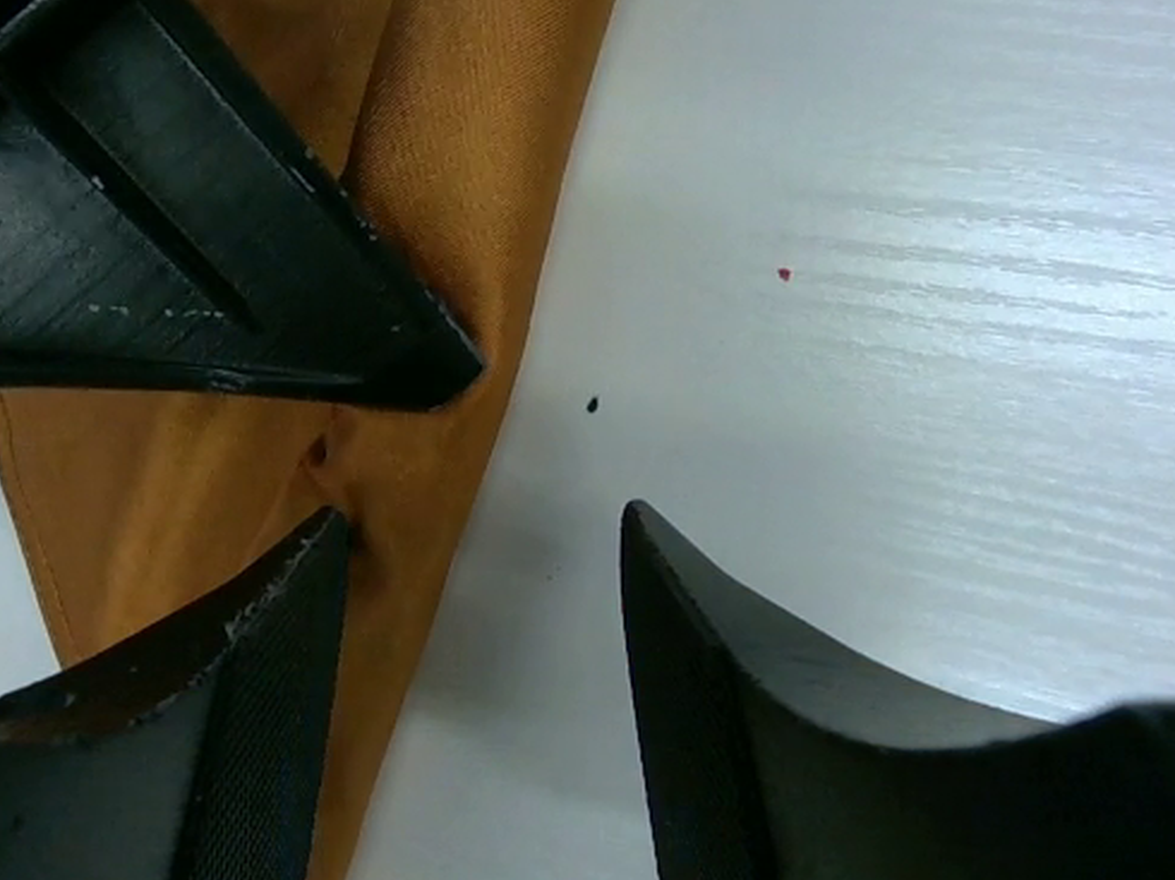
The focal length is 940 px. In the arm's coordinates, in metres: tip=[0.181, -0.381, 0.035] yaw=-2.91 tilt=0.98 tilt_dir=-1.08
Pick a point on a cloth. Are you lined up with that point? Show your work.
Cloth: pixel (416, 1)
Where the gripper would land if lowered straight down: (524, 515)
Gap right in the image ≈ -0.013 m
Gap up in the image ≈ 0.089 m
Image right, in the arm's axes = (cos(yaw), sin(yaw)) = (cos(-2.91), sin(-2.91)) = (-0.973, -0.230)
Image up, in the arm's axes = (-sin(yaw), cos(yaw)) = (0.230, -0.973)
Move = gap right × image right + gap up × image up = -0.013 × (-0.973, -0.230) + 0.089 × (0.230, -0.973) = (0.033, -0.084) m
New position = tip + move = (0.181, -0.381) + (0.033, -0.084) = (0.214, -0.465) m
Length of the move = √(0.033² + (-0.084)²) = 0.090 m
Lined up (within 0.02 m)? 0.090 ≥ 0.02, so no
